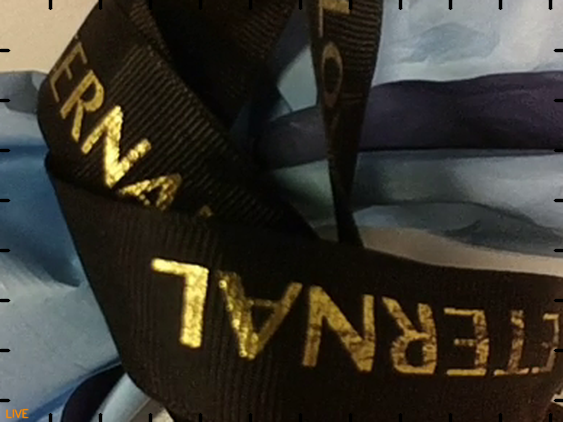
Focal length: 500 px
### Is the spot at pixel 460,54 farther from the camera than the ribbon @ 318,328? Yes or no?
Yes

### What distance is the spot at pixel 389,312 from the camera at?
0.060 m

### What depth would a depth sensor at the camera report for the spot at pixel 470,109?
0.090 m

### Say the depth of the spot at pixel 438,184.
0.085 m

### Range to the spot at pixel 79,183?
0.073 m

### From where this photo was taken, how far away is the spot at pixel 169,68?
0.070 m

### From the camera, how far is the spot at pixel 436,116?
0.091 m

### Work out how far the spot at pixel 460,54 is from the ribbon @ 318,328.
0.063 m

